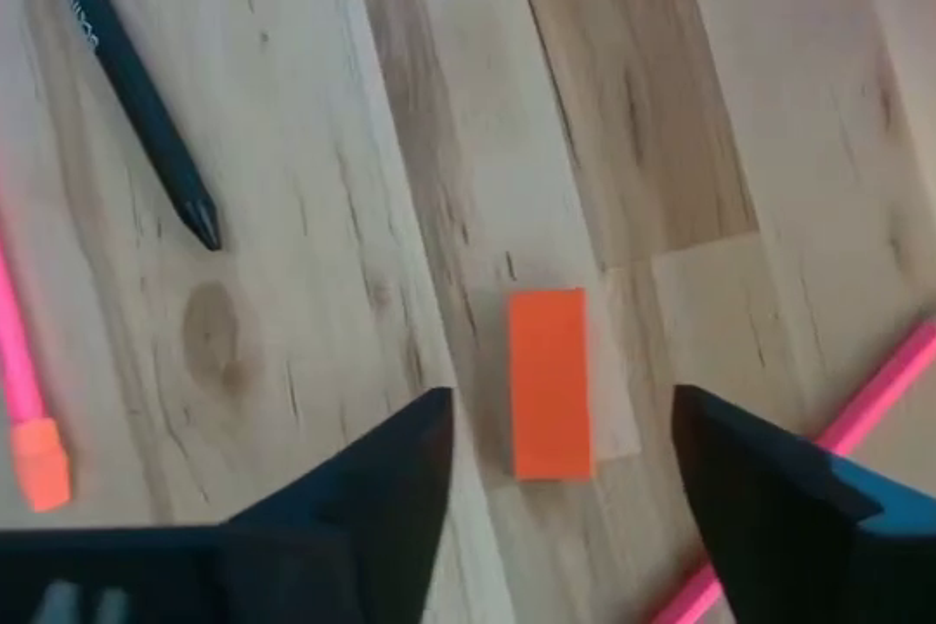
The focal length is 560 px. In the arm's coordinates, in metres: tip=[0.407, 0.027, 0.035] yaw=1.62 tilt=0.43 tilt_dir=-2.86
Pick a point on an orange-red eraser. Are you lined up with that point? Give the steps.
Orange-red eraser: at (553, 408)
Spot straight below the gripper: (571, 391)
Gap right in the image ≈ -0.005 m
Gap up in the image ≈ -0.004 m
Image right, in the arm's axes = (cos(yaw), sin(yaw)) = (cos(1.62), sin(1.62)) = (-0.049, 0.999)
Image up, in the arm's axes = (-sin(yaw), cos(yaw)) = (-0.999, -0.049)
Move = gap right · image right + gap up · image up = -0.005 · (-0.049, 0.999) + (-0.004) · (-0.999, -0.049) = (0.004, -0.005) m
Target = tip + move = (0.407, 0.027) + (0.004, -0.005) = (0.411, 0.022) m
Length of the move = √(0.004² + (-0.005)²) = 0.006 m
Lined up (within 0.02 m)? 0.006 < 0.02, so yes
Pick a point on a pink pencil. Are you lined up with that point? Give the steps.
Pink pencil: at (890, 385)
Spot straight below the gripper: (571, 391)
Gap right in the image ≈ 0.081 m
Gap up in the image ≈ 0.002 m
Image right, in the arm's axes = (cos(yaw), sin(yaw)) = (cos(1.62), sin(1.62)) = (-0.049, 0.999)
Image up, in the arm's axes = (-sin(yaw), cos(yaw)) = (-0.999, -0.049)
Move = gap right · image right + gap up · image up = 0.081 · (-0.049, 0.999) + 0.002 · (-0.999, -0.049) = (-0.006, 0.081) m
Target = tip + move = (0.407, 0.027) + (-0.006, 0.081) = (0.401, 0.108) m
Length of the move = √((-0.006)² + 0.081²) = 0.081 m
Lined up (within 0.02 m)? 0.081 ≥ 0.02, so no
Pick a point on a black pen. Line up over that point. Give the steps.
Black pen: at (146, 118)
Spot straight below the gripper: (571, 391)
Gap right in the image ≈ -0.115 m
Gap up in the image ≈ 0.075 m
Image right, in the arm's axes = (cos(yaw), sin(yaw)) = (cos(1.62), sin(1.62)) = (-0.049, 0.999)
Image up, in the arm's axes = (-sin(yaw), cos(yaw)) = (-0.999, -0.049)
Move = gap right · image right + gap up · image up = -0.115 · (-0.049, 0.999) + 0.075 · (-0.999, -0.049) = (-0.069, -0.119) m
Target = tip + move = (0.407, 0.027) + (-0.069, -0.119) = (0.338, -0.092) m
Length of the move = √((-0.069)² + (-0.119)²) = 0.138 m
Already lined up (within 0.02 m)? 0.138 ≥ 0.02, so no
